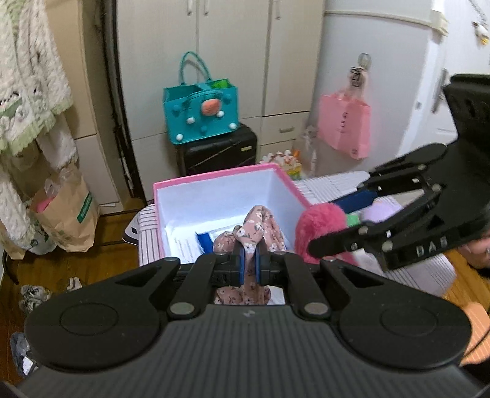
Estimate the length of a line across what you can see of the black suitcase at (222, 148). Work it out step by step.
Physical span ≈ 36.5 cm
Opposite edges: (176, 156), (257, 142)
Span in the image = √((257 − 176)² + (156 − 142)²) = 82 px
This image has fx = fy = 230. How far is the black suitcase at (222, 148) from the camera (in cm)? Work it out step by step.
Depth = focal length × physical span ÷ span in the image = 230 × 36.5 ÷ 82 = 102.4 cm
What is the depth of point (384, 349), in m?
0.04
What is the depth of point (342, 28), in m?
0.93
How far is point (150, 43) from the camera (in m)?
0.73
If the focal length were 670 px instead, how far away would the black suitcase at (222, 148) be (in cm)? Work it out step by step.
Depth = focal length × physical span ÷ span in the image = 670 × 36.5 ÷ 82 = 298.2 cm
